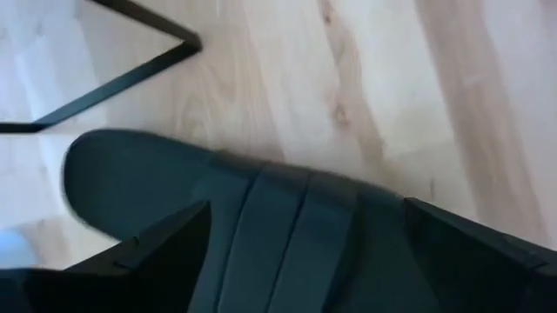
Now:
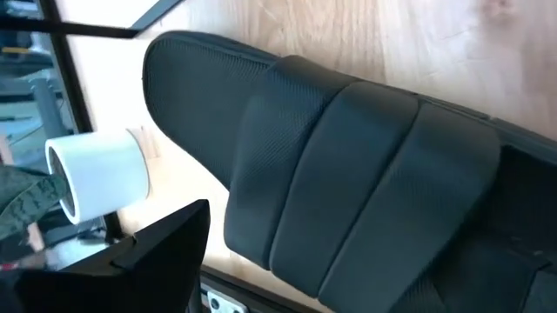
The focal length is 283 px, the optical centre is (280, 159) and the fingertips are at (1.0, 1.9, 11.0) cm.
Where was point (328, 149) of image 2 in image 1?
[257, 212]
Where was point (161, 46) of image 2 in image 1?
[86, 144]
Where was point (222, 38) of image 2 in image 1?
[150, 134]
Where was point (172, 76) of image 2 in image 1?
[98, 168]
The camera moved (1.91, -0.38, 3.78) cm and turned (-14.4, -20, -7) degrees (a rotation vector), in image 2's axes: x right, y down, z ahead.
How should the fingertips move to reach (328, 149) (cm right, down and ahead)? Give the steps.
Same point in image 1: (257, 212)
Lens distortion: small
Corrected for the turn = (257, 212) rotated by (14.4, 20, 7) degrees = (356, 143)
Shift in x = 356 - 328 = 28 px
Pixels from centre = 356 - 280 = 76 px
Depth = (focal length * move right - pixels from centre * move ahead) / shift = (283 * 1.91 - 76 * 3.78) / 28 = (540.53 - 287.28) / 28 = 253.25 / 28 = 9.0 cm
Right of the camera = (x - centre x) * depth / focal length = (328 - 280) * 9.0 / 283 = 1.5 cm
Down from the camera = (y - centre y) * depth / focal length = (149 - 159) * 9.0 / 283 = -0.3 cm
Offset = (right, down, depth) - fingertips = (1.5, -0.3, 9.0) - (1.0, 1.9, 11.0) = (0.5, -2.2, -2.0) cm
Would the fingertips close on that exact spot? no
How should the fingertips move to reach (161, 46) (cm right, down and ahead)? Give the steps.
Same point in image 1: (86, 144)
Lens distortion: small
Corrected for the turn = (86, 144) rotated by (14.4, 20, 7) degrees = (208, 62)
Shift in x = 208 - 161 = 47 px
Pixels from centre = 208 - 280 = -72 px
Depth = (focal length * move right - pixels from centre * move ahead) / shift = (283 * 1.91 - (-72) * 3.78) / 47 = (540.53 - (-272.16)) / 47 = 812.69 / 47 = 17.3 cm
Right of the camera: about -7.4 cm
Down from the camera: about -7.0 cm
Offset = (right, down, depth) - fingertips = (-7.4, -7.0, 17.3) - (1.0, 1.9, 11.0) = (-8.4, -8.9, 6.3) cm
Would the fingertips close on that exact spot? no
